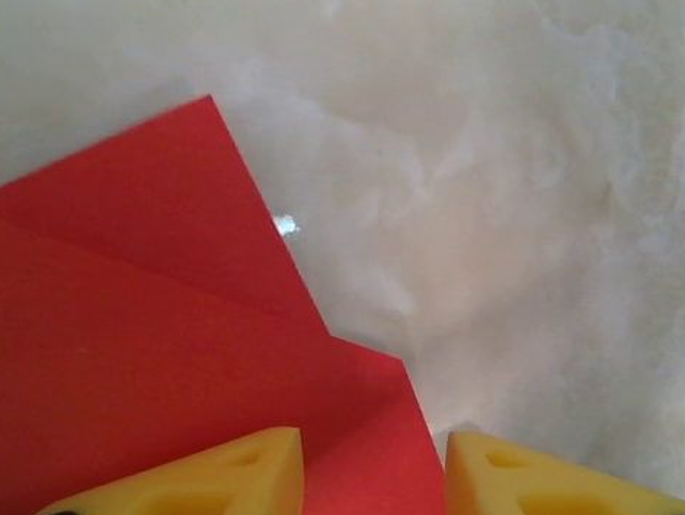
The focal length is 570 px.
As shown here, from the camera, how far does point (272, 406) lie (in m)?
0.096

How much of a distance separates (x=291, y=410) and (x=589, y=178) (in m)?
0.108

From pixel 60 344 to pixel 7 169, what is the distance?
2.4 centimetres

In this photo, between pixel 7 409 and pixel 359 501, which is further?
pixel 359 501

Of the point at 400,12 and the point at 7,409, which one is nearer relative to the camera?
the point at 7,409

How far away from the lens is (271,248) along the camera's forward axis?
0.095 metres

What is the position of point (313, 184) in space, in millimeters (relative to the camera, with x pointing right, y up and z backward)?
(-5, 13, -101)

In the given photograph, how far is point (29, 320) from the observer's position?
7.6 centimetres

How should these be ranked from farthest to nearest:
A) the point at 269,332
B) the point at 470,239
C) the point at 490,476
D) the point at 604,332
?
1. the point at 604,332
2. the point at 470,239
3. the point at 269,332
4. the point at 490,476

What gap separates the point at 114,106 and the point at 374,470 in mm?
77

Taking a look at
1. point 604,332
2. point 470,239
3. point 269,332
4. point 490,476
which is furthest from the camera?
point 604,332

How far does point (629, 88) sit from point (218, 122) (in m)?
0.136

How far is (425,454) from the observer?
11.5cm

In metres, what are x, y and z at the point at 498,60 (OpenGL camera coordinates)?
(0.036, 0.046, -0.131)

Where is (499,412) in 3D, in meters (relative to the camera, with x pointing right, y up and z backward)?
(0.037, -0.036, -0.133)

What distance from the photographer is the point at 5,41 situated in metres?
0.073

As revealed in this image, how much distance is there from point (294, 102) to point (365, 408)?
5.6 centimetres

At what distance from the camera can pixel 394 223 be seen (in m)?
0.113

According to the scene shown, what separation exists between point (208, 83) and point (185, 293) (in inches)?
1.28

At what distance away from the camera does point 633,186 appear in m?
0.171

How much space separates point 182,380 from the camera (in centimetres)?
8.7

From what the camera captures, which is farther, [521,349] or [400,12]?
[521,349]

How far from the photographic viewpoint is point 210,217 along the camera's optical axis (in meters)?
0.089
